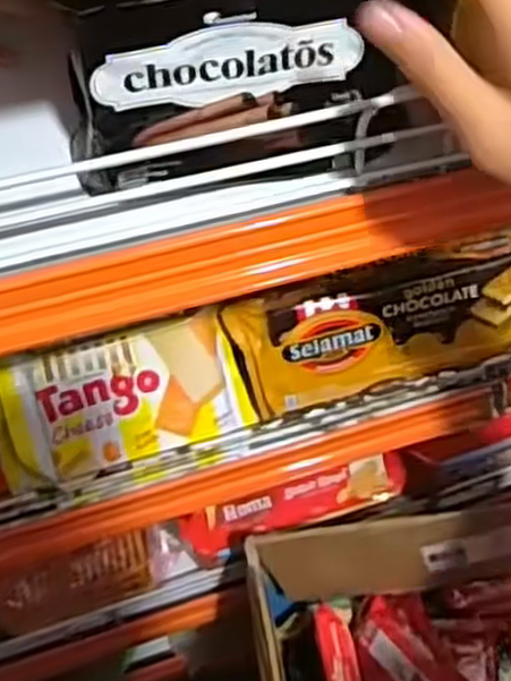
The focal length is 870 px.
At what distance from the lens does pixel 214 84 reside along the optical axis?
1.070 feet

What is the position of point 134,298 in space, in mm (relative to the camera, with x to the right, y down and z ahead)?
(-52, -20, 388)

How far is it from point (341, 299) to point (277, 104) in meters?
0.214

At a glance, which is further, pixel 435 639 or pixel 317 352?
pixel 435 639

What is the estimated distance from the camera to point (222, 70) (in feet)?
1.056

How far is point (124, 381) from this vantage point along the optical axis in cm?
54.5

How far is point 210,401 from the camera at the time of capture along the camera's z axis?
0.557 meters

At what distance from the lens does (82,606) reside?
74.7 cm

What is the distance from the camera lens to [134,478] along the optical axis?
21.78 inches

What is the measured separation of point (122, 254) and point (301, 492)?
424 mm

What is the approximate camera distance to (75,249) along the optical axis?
1.225 ft

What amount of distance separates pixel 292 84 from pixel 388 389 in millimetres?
264

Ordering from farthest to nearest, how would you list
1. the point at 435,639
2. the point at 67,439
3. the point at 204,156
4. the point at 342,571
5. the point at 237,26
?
1. the point at 435,639
2. the point at 342,571
3. the point at 67,439
4. the point at 204,156
5. the point at 237,26

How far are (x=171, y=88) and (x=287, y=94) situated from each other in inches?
1.82

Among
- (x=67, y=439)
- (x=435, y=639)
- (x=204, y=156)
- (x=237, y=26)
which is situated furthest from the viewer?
(x=435, y=639)

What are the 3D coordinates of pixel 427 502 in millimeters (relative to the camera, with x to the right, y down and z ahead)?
(164, 148, 851)

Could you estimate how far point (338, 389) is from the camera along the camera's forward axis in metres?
0.574

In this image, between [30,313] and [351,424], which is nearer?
[30,313]

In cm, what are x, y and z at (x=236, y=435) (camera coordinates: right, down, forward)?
(-1.1, 5.5, 55.9)

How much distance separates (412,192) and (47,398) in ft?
0.899

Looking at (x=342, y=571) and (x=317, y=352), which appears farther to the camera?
(x=342, y=571)

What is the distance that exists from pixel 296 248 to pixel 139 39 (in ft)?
0.400

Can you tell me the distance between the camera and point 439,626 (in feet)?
2.744
